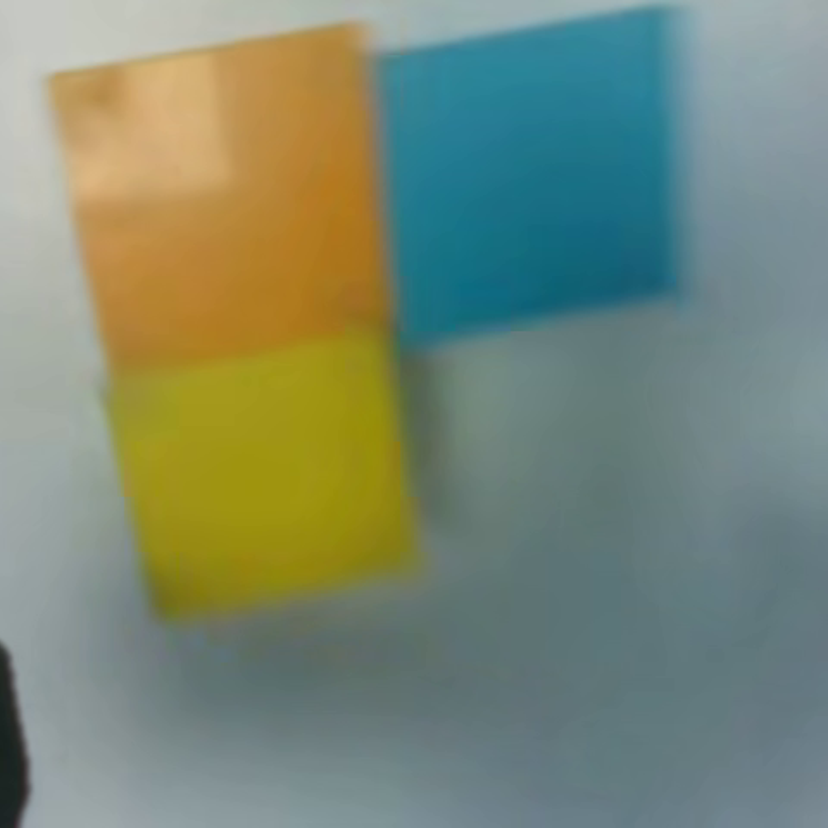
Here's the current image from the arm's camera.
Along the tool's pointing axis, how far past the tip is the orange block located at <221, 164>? The approach-axis offset between the TCP and the orange block located at <221, 164> is 0.084 m.
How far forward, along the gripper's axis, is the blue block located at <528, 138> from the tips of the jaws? The fingertips would draw even with the blue block located at <528, 138> after a forward move of 0.085 m.
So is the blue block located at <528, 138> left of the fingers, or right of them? From the hand's current position, the blue block located at <528, 138> is to the right.
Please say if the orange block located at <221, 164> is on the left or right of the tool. To bring the tool in line with the orange block located at <221, 164>, nudge it left.
